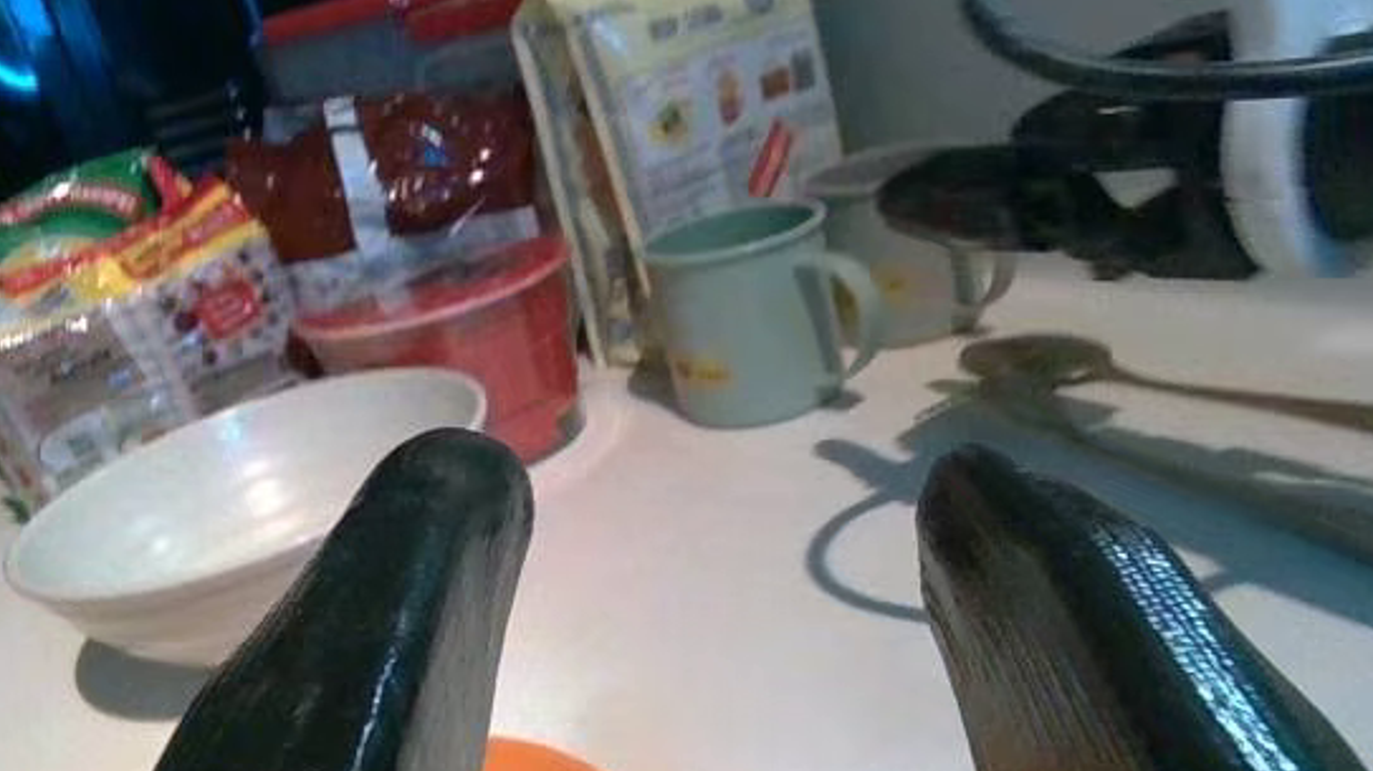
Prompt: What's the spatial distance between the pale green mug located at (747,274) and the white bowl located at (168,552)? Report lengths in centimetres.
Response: 23.8 cm

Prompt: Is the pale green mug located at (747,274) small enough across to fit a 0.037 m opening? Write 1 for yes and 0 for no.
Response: 0

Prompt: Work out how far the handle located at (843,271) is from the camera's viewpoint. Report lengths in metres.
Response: 0.399 m

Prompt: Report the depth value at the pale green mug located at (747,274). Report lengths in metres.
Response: 0.406 m

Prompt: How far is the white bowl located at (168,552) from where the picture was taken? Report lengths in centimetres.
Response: 37.2 cm

